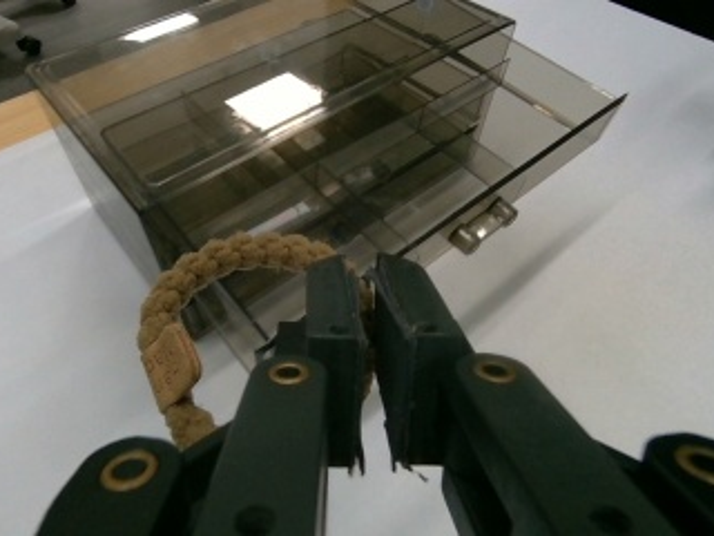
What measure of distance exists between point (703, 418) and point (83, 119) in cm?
33.3

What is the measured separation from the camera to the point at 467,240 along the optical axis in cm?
20.7

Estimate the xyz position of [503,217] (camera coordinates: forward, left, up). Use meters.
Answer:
(0.217, -0.063, 0.022)

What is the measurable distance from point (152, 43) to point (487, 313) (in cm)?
23.7

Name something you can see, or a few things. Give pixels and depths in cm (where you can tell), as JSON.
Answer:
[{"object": "small metal drawer handle", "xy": [483, 224], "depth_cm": 21.3}, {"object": "box", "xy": [317, 144], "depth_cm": 23.9}, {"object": "bracelet", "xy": [204, 269]}]

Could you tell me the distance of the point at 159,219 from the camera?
0.180 metres

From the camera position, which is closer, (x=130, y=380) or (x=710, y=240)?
(x=130, y=380)

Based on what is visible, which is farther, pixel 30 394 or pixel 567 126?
pixel 567 126

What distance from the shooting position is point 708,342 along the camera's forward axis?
0.286 m

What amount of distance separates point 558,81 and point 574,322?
13.3 cm

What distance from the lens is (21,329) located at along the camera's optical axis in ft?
0.824

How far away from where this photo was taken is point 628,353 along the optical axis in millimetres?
277

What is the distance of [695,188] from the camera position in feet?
1.192

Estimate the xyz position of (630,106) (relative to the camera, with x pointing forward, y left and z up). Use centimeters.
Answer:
(42.0, -22.4, 13.4)

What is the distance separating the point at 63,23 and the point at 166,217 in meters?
1.875

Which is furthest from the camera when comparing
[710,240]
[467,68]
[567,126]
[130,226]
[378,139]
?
[710,240]

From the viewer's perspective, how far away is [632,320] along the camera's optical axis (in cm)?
29.1

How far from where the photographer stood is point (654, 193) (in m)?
0.357
